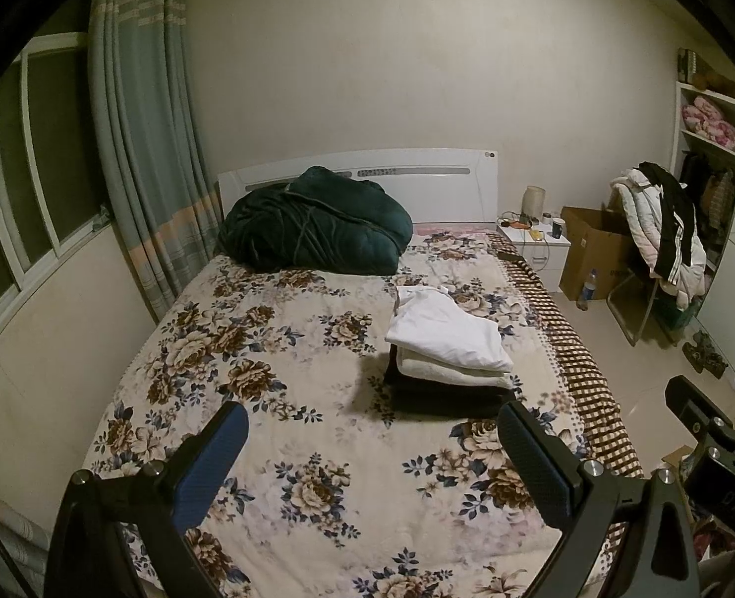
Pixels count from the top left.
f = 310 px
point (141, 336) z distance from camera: 1.27 m
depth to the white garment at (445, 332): 0.68 m
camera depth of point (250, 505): 0.57 m
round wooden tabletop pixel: no round wooden tabletop visible
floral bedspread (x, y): (270, 374)
